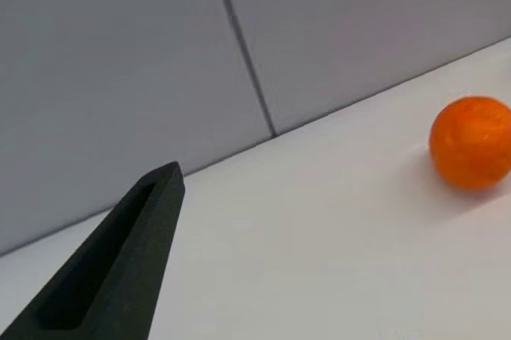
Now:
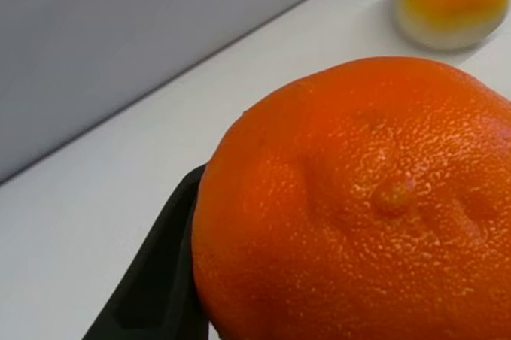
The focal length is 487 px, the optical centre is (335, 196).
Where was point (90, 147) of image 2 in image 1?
[370, 102]
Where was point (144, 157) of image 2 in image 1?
[393, 108]
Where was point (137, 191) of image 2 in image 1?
[388, 121]
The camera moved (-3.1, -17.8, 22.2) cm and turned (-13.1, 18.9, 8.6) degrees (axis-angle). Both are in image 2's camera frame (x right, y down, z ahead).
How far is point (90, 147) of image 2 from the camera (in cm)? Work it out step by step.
Same point in image 1: (370, 102)
Lens distortion: small
Without the rotation = (370, 102) rotated by (13.1, -18.9, -8.6) degrees = (177, -20)
Parallax in y = -20 − 147 = -167 px
Pixels from centre = -20 − 196 = -216 px
Depth = (focal length × move down − pixels from centre × move ahead) ÷ parallax = (487 × (-17.8) − (-216) × 22.2) ÷ (-167) = (-8668.6 − (-4795.2)) ÷ (-167) = -3873.4 ÷ (-167) = 23.2 cm
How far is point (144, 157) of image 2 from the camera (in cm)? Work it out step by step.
Same point in image 1: (393, 108)
Lens distortion: small
Without the rotation = (393, 108) rotated by (13.1, -18.9, -8.6) degrees = (204, -14)
Parallax in y = -14 − 157 = -171 px
Pixels from centre = -14 − 196 = -210 px
Depth = (focal length × move down − pixels from centre × move ahead) ÷ parallax = (487 × (-17.8) − (-210) × 22.2) ÷ (-171) = (-8668.6 − (-4662)) ÷ (-171) = -4006.6 ÷ (-171) = 23.4 cm
